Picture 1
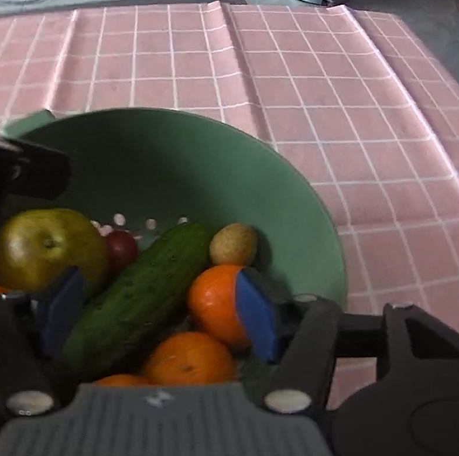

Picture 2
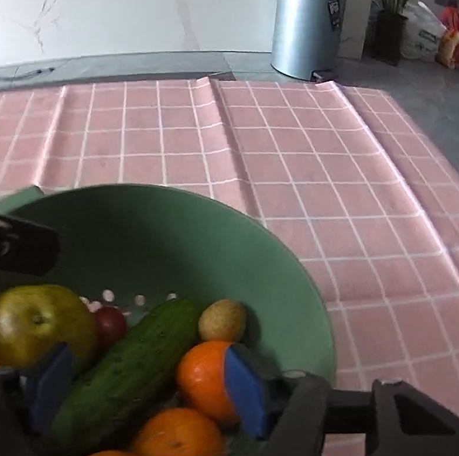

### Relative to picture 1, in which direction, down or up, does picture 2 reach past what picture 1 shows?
up

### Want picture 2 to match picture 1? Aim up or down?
down

